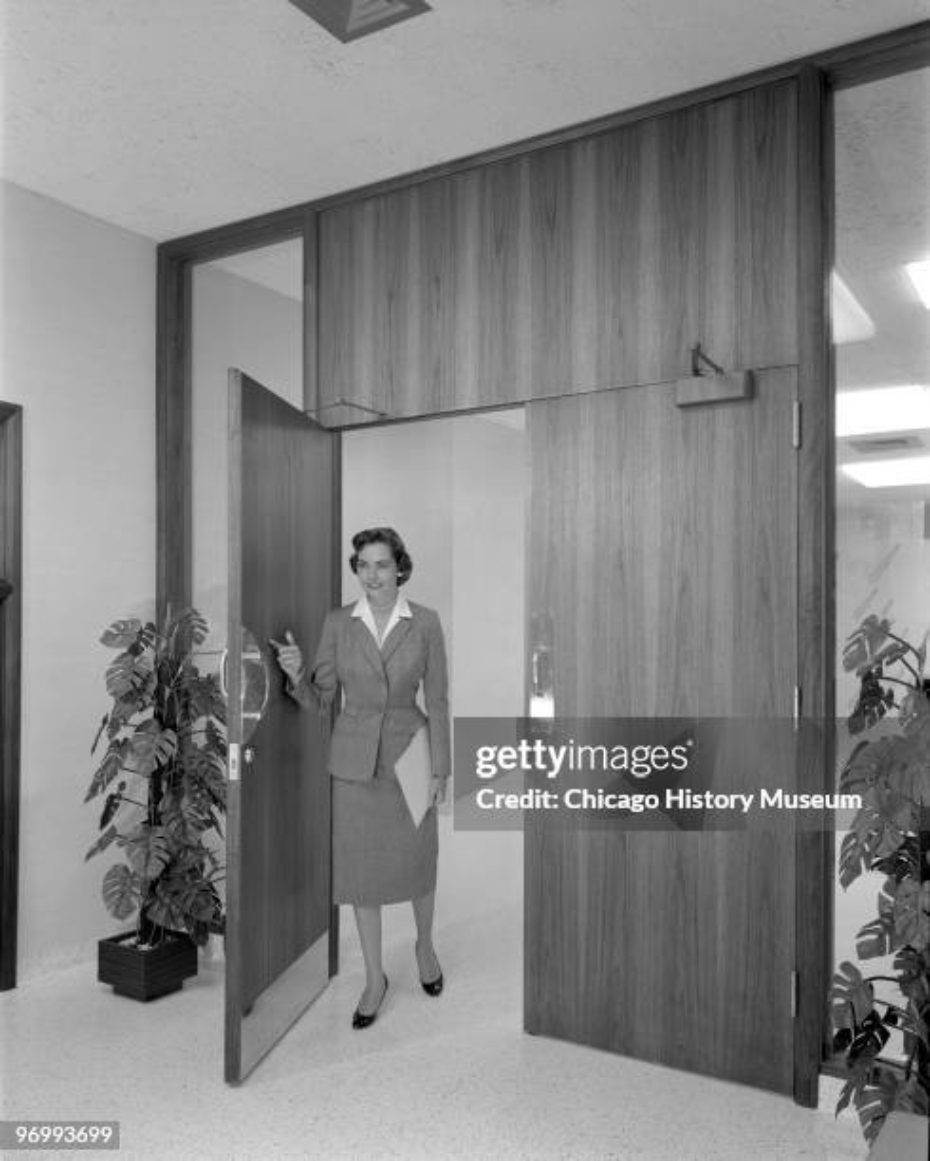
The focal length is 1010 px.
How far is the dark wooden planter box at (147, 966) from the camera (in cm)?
350.0
